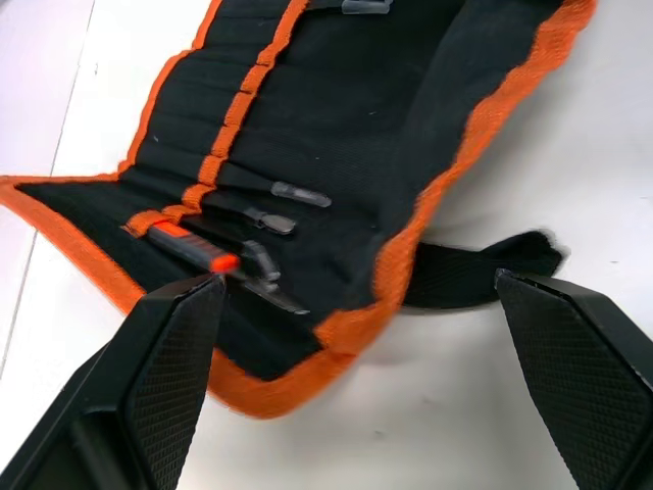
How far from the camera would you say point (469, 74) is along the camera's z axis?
4.27 inches

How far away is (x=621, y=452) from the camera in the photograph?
60 millimetres

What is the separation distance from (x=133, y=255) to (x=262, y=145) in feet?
0.219

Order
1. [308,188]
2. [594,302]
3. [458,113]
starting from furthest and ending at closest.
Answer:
[308,188] > [458,113] > [594,302]

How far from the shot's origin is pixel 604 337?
6.4cm

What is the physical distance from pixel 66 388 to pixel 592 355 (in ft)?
0.271

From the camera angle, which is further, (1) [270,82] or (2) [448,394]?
(1) [270,82]

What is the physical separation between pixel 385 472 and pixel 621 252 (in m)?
0.087

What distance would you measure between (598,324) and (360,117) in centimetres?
10.9

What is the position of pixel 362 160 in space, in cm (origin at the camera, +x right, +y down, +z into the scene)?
(1.2, -2.8, 13.8)

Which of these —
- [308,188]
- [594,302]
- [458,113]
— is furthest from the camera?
[308,188]

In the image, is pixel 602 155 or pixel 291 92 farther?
pixel 291 92

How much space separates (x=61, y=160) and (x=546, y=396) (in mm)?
321

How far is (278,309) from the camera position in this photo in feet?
0.404

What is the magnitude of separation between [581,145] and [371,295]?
8.1cm

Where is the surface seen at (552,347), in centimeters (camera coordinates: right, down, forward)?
(4.4, 2.0, 7.8)

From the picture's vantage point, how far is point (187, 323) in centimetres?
7.5

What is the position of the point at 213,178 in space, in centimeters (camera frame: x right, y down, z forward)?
(-4.7, -2.7, 16.7)

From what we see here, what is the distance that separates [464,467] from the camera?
0.097 meters

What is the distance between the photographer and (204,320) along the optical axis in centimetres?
8.6

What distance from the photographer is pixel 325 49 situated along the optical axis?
0.178 m

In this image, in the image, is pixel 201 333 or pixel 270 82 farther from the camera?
pixel 270 82

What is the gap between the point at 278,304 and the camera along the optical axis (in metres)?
0.124
